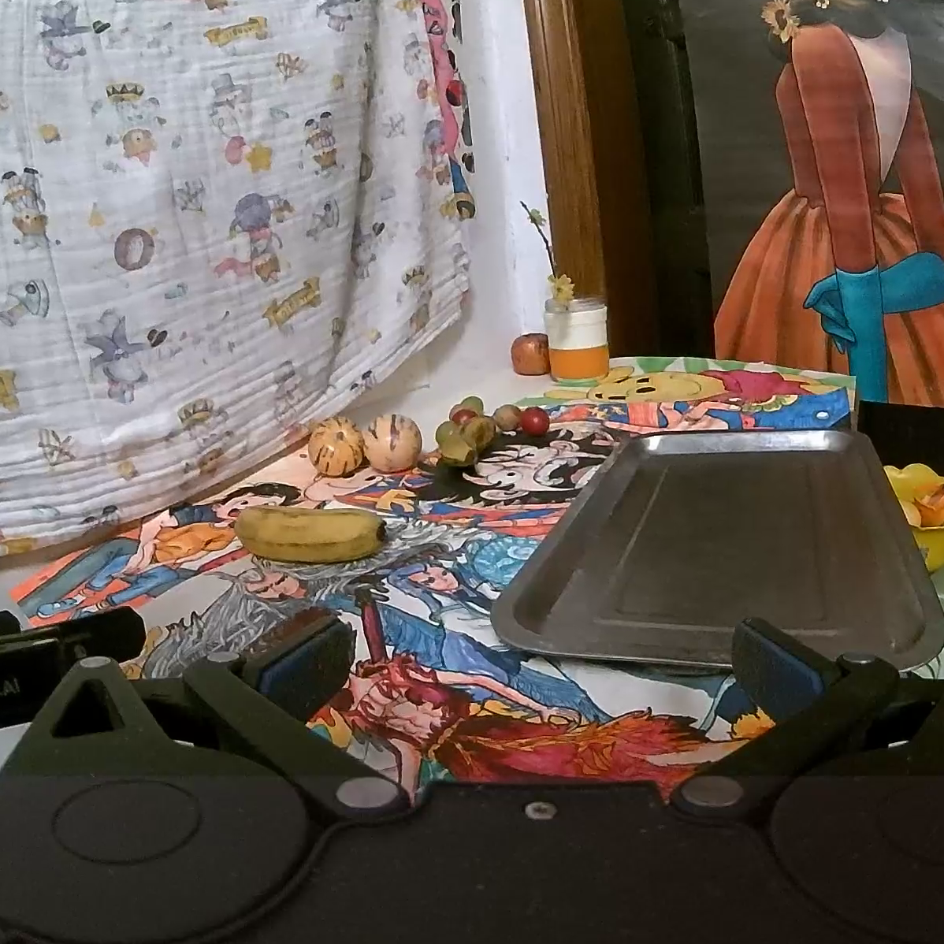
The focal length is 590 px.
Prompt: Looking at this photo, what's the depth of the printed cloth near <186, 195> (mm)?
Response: 382

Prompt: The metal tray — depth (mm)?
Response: 341

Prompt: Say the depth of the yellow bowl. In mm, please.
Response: 747

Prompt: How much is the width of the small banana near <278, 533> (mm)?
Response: 34

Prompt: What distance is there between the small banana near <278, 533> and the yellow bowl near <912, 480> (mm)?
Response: 818

